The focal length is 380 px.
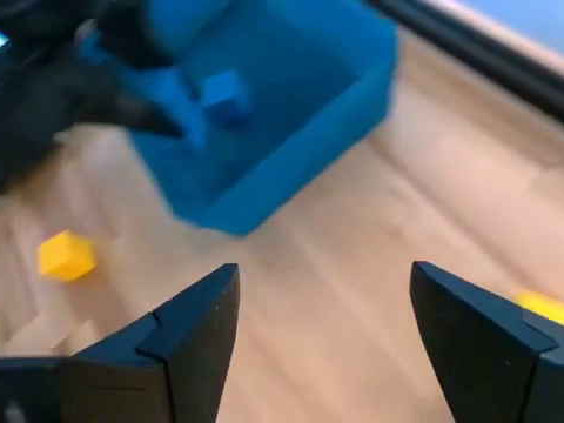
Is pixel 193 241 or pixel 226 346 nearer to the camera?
pixel 226 346

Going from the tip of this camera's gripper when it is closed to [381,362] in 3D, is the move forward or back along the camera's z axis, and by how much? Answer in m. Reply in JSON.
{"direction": "forward", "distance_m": 0.126}

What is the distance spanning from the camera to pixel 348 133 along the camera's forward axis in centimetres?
27.6

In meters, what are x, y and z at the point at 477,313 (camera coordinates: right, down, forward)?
(0.038, 0.020, 0.073)

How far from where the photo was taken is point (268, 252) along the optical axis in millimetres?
288

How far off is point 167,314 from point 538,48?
31.0 cm

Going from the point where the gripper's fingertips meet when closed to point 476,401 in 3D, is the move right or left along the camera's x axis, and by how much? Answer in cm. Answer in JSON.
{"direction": "right", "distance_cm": 2.5}

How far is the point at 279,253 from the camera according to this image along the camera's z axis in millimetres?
285

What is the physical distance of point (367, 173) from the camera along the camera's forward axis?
0.283 meters

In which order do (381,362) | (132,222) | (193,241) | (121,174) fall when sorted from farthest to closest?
(121,174), (132,222), (193,241), (381,362)

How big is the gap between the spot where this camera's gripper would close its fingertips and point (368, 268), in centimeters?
15.7

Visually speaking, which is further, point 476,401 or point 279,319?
point 279,319

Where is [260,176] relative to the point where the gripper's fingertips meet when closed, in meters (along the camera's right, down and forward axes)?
(-0.028, -0.041, 0.141)

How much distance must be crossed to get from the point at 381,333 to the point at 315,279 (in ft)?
0.186

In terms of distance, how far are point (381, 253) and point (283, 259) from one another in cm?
7.1

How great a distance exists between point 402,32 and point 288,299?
0.239 metres

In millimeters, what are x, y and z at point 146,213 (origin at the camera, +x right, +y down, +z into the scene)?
(-121, 2, 346)

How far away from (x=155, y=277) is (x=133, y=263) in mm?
28

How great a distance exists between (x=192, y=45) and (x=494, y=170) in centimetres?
31.9

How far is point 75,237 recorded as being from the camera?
1.113 ft

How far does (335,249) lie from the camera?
0.888 feet

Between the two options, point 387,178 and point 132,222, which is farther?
point 132,222

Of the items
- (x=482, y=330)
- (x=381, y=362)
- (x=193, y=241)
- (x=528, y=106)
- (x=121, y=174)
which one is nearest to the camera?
(x=482, y=330)

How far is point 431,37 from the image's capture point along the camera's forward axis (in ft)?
0.998

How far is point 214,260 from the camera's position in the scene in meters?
0.303

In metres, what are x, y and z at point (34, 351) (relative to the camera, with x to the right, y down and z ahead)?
(-0.214, 0.121, 0.333)

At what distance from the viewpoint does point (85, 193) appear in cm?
38.3
